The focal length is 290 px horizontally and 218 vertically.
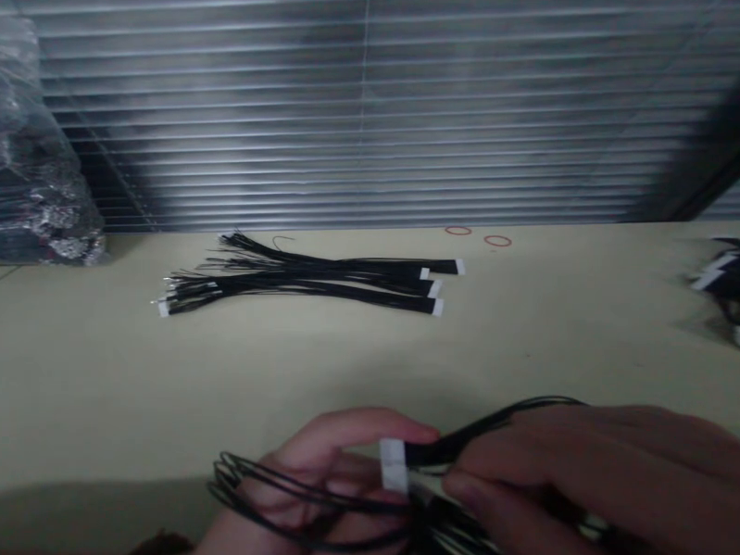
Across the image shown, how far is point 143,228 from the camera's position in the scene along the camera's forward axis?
0.42 metres

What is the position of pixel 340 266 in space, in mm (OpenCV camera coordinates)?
(-40, -20, 380)

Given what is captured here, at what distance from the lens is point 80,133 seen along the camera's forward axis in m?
0.33

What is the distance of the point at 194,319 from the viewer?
28.1 cm

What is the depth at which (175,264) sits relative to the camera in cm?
36.3

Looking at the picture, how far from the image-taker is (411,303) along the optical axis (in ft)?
1.08

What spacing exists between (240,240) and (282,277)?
0.433 ft

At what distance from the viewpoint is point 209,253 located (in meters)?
0.39

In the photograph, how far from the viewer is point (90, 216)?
325 millimetres

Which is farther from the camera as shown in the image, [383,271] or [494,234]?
[494,234]

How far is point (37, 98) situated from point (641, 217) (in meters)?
0.85

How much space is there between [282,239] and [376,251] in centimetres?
14.4

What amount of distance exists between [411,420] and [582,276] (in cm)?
37.5

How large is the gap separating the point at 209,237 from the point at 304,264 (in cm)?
17.7

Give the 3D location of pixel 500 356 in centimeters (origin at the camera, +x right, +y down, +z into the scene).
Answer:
(11.1, 9.1, 28.6)

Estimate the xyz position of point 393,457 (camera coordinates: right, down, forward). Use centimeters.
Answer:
(0.7, 8.5, 11.1)

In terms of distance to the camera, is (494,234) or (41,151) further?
(494,234)

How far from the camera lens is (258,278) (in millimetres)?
347

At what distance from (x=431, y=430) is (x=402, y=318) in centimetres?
19.8

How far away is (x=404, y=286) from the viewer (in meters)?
0.35
